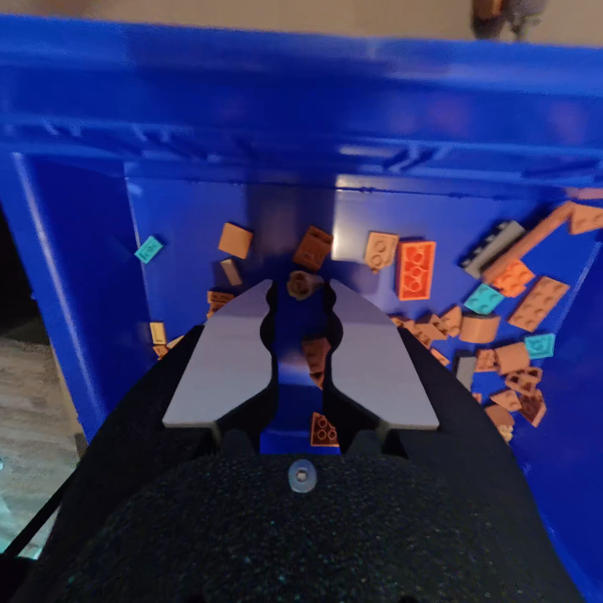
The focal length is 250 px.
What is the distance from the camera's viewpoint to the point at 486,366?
0.17 m

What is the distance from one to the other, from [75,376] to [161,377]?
0.09 meters

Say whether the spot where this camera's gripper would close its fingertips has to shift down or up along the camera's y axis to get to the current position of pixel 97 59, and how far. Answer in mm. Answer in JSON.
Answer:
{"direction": "up", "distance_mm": 28}

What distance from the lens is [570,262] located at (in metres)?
0.14

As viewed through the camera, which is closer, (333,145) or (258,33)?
(258,33)

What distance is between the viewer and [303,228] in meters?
0.14

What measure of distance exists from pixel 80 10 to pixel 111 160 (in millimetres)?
83

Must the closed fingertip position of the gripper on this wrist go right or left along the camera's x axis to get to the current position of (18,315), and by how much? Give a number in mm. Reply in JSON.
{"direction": "left", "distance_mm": 191}

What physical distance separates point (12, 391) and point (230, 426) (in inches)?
77.70

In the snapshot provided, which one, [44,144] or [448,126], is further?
[44,144]

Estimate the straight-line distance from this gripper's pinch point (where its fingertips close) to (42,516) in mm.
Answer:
772

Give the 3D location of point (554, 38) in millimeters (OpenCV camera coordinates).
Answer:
(110, -114, 110)

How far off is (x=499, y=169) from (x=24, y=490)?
2.67 meters

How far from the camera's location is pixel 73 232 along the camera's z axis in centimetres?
11.2

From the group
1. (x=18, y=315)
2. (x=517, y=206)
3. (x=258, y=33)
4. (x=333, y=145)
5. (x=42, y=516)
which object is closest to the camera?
(x=258, y=33)

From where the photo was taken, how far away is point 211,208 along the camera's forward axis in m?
0.14

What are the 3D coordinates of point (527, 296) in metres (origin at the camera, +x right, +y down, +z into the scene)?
(0.133, -0.003, 0.148)

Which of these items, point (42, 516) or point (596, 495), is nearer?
point (596, 495)

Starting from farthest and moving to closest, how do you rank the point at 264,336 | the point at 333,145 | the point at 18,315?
the point at 18,315, the point at 264,336, the point at 333,145

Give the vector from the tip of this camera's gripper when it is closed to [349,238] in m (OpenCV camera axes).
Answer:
(0.027, -0.026, 0.000)

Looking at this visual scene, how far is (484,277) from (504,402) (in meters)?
0.10

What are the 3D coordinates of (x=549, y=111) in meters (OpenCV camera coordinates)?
(0.044, -0.033, 0.044)

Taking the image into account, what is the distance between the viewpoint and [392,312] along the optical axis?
0.526 ft

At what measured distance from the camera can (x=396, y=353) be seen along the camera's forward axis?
8.4cm

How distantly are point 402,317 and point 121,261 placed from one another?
16.6cm

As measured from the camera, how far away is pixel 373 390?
0.233ft

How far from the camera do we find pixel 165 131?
2.45 inches
